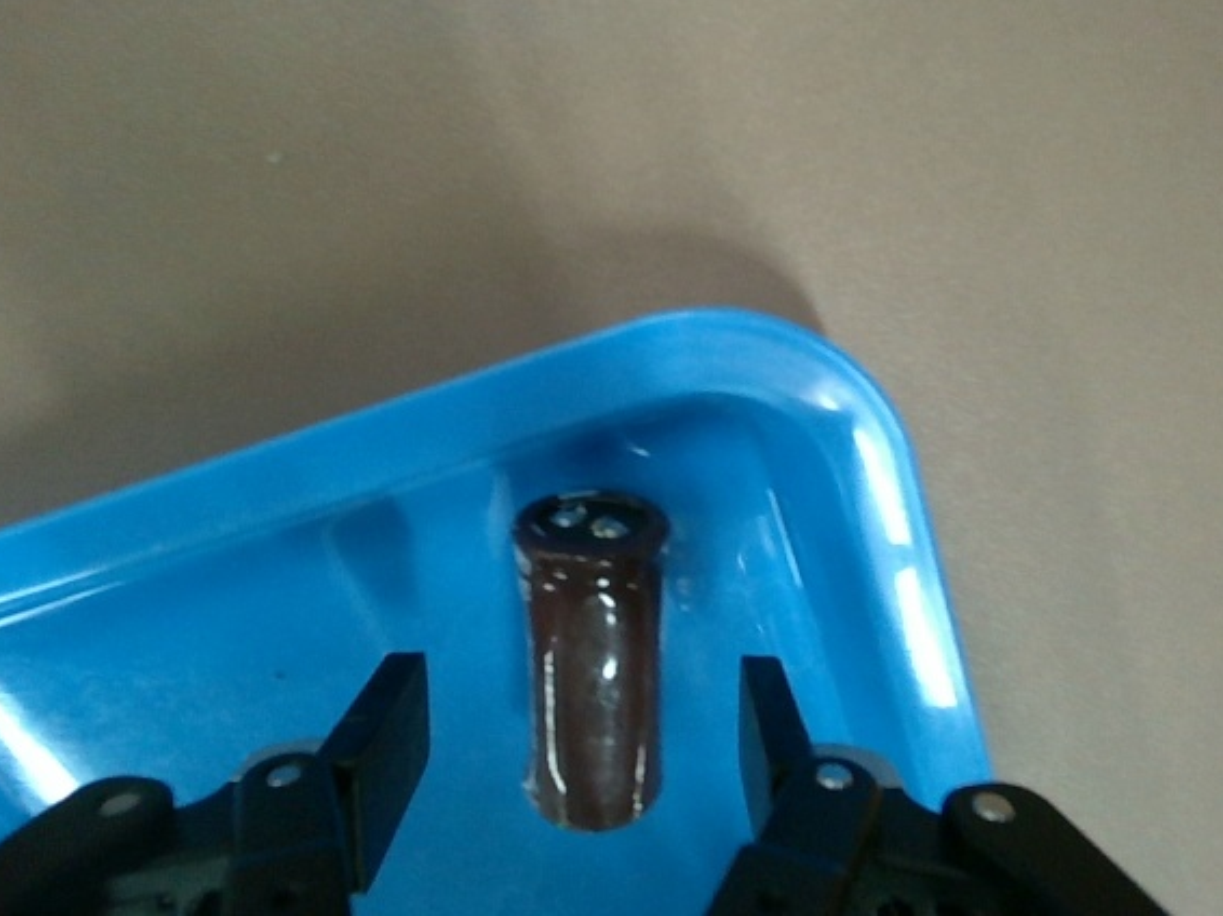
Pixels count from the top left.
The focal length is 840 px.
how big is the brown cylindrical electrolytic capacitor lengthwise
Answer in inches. approx. 2.6 inches
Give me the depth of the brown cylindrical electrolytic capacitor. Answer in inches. approx. 5.9 inches
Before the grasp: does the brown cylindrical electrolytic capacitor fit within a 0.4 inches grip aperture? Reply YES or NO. NO
